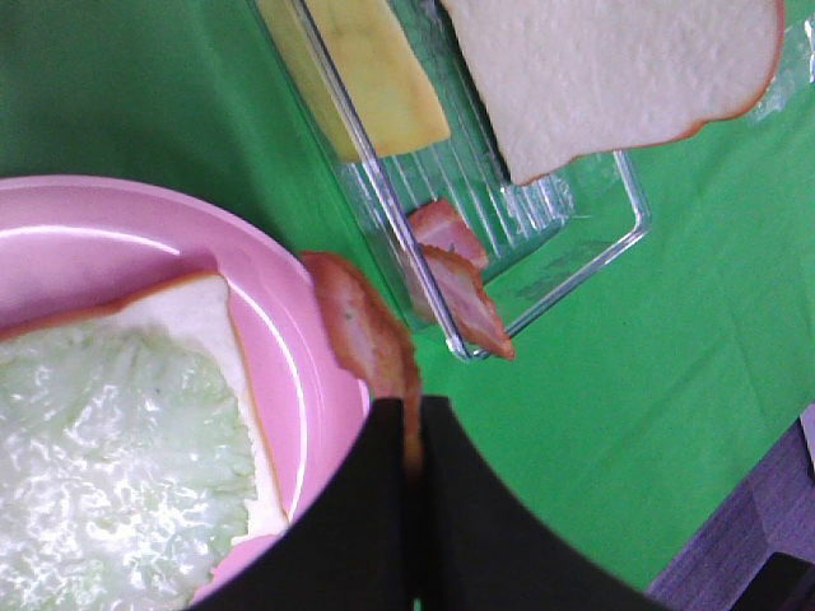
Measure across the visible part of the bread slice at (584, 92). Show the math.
Real size: about 12.2 cm
Edge pixels: (479, 92), (762, 92)
Size in the image = 762 - 479 = 283 px
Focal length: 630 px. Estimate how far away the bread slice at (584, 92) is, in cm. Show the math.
Distance = focal length * real size / size in the image = 630 * 12.2 / 283 = 27.2 cm
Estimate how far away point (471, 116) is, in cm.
32.0
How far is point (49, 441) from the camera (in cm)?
20.0
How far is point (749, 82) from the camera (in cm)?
24.9
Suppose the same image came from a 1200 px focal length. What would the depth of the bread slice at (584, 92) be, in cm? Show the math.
Distance = focal length * real size / size in the image = 1200 * 12.2 / 283 = 51.7 cm
